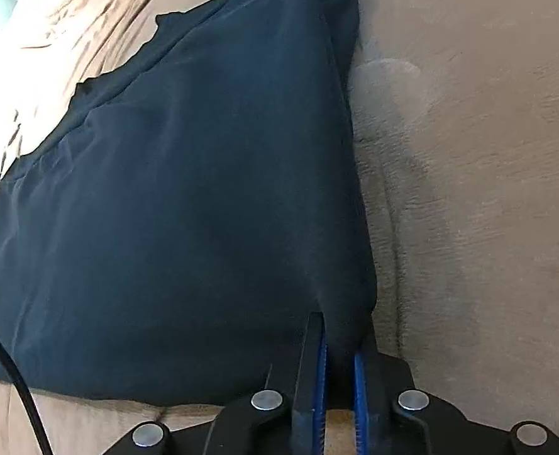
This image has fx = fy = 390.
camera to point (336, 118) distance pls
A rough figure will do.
About 0.17 meters
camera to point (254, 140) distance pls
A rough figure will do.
About 0.19 meters
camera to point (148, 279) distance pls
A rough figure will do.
About 0.20 meters
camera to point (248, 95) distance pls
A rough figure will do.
About 0.21 meters
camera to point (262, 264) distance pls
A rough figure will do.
About 0.17 meters
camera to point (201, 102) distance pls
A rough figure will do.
About 0.23 meters
